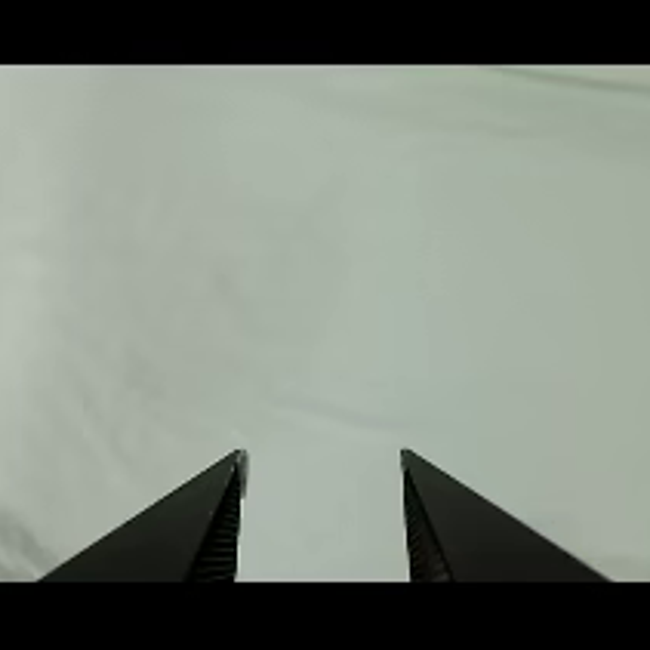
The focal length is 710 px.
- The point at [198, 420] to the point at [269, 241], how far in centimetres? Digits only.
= 10.9
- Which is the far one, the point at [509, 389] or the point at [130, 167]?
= point at [130, 167]
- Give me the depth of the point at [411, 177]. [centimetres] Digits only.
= 36.0
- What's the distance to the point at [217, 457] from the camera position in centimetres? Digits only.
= 39.2
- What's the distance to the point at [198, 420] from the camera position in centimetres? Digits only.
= 39.6
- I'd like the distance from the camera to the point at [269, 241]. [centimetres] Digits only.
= 38.2
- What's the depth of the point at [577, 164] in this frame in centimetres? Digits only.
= 33.2
